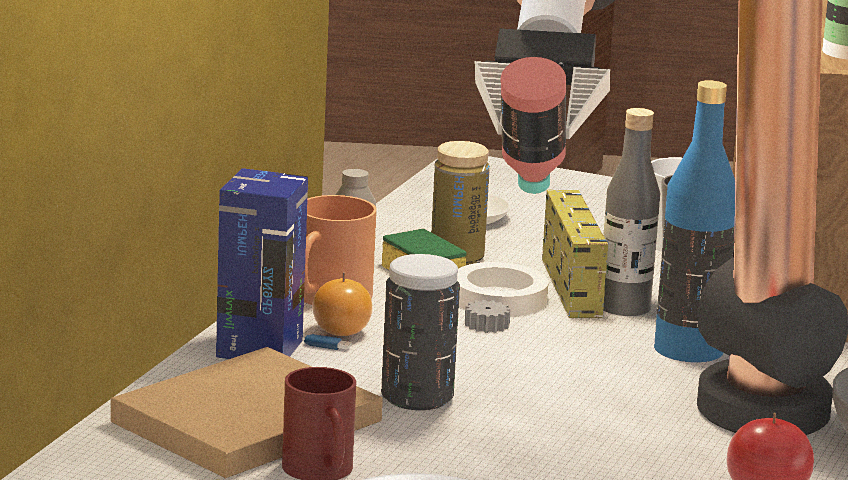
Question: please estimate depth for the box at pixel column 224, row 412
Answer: approximately 2.50 m

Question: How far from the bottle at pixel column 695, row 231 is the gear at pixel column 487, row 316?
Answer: approximately 0.26 m

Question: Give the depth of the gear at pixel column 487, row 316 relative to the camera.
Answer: approximately 2.79 m

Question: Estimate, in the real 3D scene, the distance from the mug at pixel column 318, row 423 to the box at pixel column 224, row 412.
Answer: approximately 0.14 m

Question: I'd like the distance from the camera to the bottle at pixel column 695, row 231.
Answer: approximately 2.70 m

